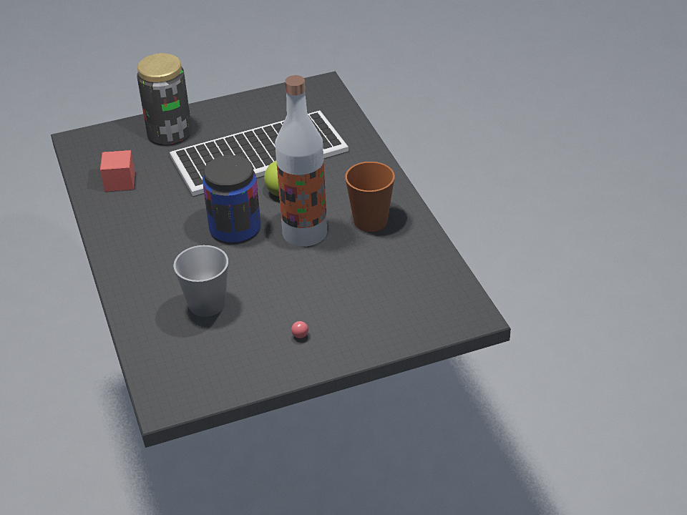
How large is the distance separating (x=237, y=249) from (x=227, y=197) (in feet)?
0.335

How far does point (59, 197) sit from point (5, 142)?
1.158ft

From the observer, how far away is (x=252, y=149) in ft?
6.867

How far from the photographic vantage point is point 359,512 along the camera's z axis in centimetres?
246.5

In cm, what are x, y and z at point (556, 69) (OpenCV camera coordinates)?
(69.7, -61.7, 375.4)

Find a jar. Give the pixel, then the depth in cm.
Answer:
(231, 198), 185.6 cm

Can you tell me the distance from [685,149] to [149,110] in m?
1.898

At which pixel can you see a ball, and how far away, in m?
(299,329), 1.736 m

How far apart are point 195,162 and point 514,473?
1025mm

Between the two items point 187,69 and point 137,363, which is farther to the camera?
point 187,69

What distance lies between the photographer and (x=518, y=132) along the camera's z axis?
3.494 metres

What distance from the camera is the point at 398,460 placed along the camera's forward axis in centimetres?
256.6

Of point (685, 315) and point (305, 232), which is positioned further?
point (685, 315)

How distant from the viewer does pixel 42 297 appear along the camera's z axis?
3002 millimetres

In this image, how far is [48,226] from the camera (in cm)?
322.0

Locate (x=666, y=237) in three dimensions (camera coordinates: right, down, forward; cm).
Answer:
(87.6, -5.3, 311.0)

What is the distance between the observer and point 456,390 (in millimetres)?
2718

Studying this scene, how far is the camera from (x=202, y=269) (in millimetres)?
1811

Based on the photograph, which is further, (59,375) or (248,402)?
(59,375)
